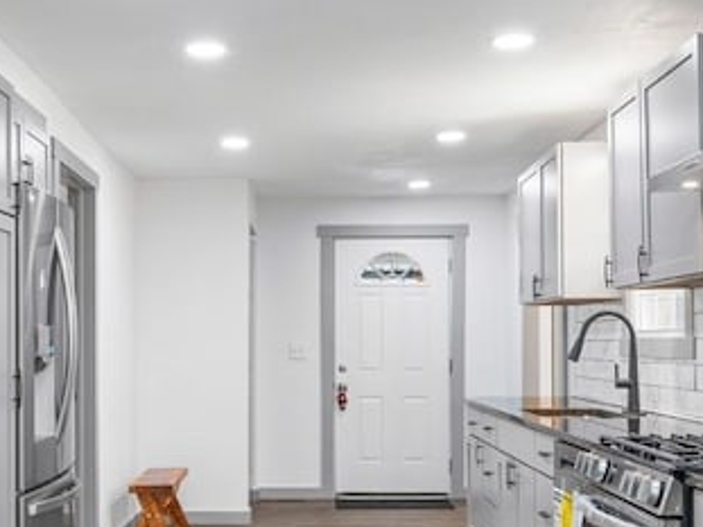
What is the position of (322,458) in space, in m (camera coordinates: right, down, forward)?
(-0.24, 1.57, 7.98)

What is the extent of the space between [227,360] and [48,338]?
3.39m

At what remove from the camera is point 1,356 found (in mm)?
3285

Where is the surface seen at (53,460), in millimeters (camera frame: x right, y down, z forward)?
(-1147, 755, 3774)

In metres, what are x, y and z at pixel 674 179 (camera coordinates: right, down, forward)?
(0.97, -0.25, 3.10)

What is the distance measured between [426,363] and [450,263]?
2.73 ft

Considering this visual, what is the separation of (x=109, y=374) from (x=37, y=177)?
2499 millimetres

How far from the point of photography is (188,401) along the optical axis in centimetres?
708

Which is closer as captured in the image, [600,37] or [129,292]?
[600,37]

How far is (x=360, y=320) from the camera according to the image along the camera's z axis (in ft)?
26.8

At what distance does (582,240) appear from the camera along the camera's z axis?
4.87 meters

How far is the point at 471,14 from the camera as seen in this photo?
3.73m

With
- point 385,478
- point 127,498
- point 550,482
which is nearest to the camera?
point 550,482

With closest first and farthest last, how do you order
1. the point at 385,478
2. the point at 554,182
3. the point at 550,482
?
the point at 550,482, the point at 554,182, the point at 385,478

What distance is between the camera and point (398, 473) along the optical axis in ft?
26.4

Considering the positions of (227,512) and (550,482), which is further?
(227,512)

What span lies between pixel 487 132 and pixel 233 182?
2166 millimetres

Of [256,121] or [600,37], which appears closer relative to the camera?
[600,37]

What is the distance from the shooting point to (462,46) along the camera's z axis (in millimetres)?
4128

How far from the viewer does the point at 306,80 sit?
459 cm

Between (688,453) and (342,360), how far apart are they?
5.49 meters

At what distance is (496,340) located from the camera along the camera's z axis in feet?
26.7

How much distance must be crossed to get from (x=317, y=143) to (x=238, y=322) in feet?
5.52
